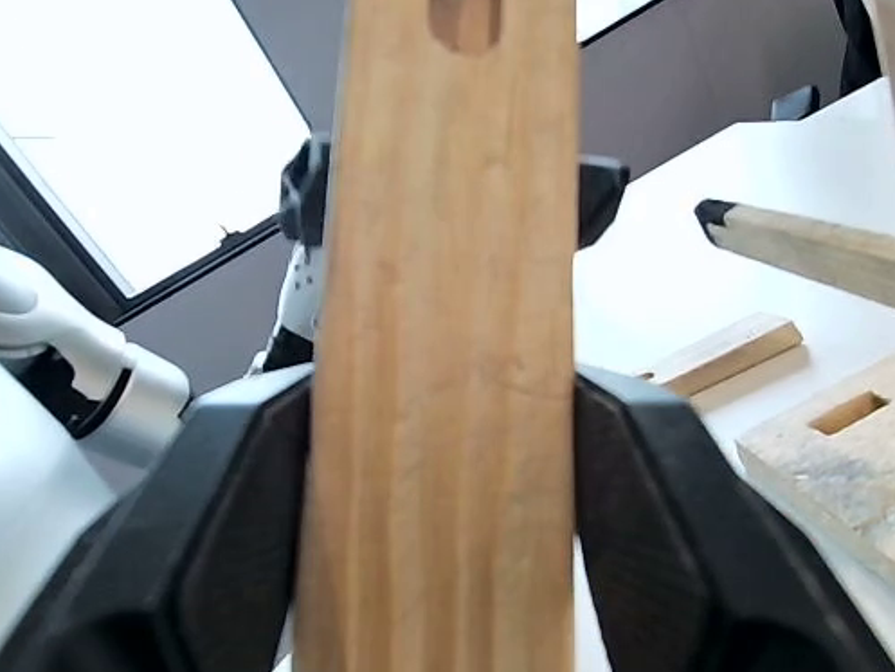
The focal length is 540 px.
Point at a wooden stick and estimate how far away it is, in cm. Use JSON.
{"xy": [434, 588], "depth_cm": 7.8}
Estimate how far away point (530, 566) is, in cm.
7.9
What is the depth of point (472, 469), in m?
0.08
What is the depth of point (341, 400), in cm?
8.1
